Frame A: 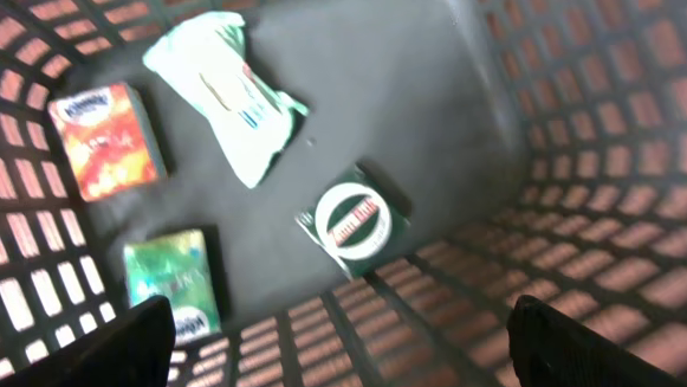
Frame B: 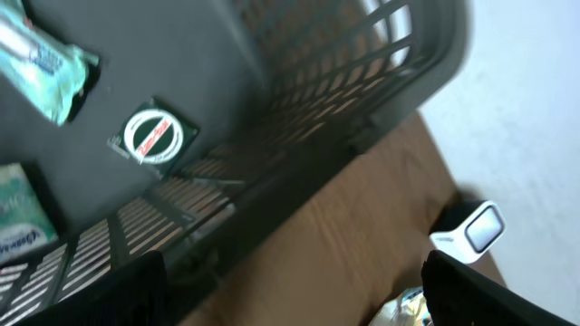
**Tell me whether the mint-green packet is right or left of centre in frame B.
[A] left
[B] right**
[A] left

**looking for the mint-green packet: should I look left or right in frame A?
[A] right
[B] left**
[B] left

